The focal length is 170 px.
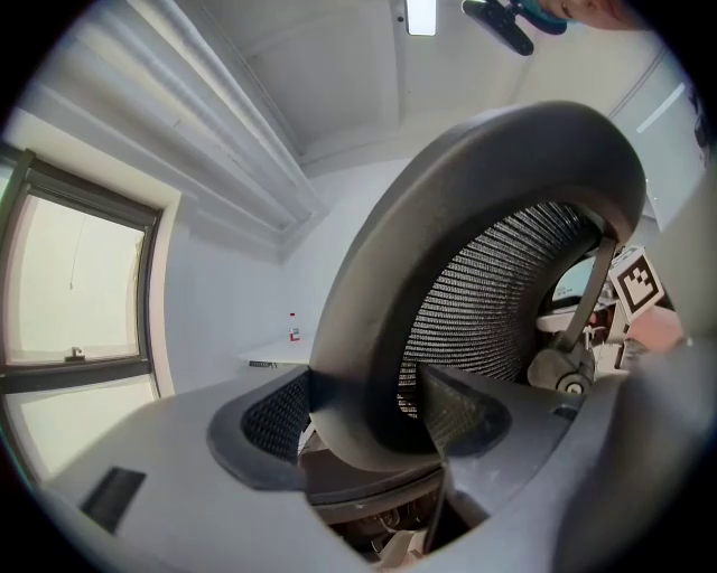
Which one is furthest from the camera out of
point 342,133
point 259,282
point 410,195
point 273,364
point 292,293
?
point 342,133

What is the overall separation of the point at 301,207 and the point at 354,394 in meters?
1.609

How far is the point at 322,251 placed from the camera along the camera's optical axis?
149.2 cm

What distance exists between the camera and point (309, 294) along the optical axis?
146.2 cm

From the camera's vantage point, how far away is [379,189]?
145.5 cm

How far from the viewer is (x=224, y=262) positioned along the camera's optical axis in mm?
942

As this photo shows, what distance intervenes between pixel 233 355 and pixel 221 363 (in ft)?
0.337

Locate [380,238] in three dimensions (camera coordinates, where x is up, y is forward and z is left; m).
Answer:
(0.019, 0.067, -0.008)

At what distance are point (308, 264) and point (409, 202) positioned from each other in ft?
5.026

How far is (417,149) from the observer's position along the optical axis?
148.6cm

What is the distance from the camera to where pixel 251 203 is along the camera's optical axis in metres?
1.169

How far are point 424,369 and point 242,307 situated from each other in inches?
50.92

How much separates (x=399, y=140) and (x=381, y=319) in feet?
7.504

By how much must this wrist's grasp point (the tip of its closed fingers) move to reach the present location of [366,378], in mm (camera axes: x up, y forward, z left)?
(11, -39, 5)

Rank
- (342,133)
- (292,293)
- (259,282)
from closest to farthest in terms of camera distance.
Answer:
(259,282)
(292,293)
(342,133)

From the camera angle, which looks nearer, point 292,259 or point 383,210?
point 383,210

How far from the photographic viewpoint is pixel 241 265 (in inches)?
42.73

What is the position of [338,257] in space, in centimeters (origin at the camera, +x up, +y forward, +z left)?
(23.1, 145.0, 19.6)

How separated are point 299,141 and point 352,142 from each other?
2.349ft

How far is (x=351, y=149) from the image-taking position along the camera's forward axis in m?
1.649

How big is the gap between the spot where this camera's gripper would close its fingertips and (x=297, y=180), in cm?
128.8

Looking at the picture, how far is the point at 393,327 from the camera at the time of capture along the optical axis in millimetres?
71

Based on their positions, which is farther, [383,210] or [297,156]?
[297,156]

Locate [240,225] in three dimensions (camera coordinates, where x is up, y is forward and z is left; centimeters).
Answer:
(45.6, 110.3, 93.3)

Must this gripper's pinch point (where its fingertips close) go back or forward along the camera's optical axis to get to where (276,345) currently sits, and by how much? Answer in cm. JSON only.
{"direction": "forward", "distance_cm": 100.6}

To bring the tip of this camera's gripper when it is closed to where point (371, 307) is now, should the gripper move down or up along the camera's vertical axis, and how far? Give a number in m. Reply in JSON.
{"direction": "up", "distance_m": 0.044}
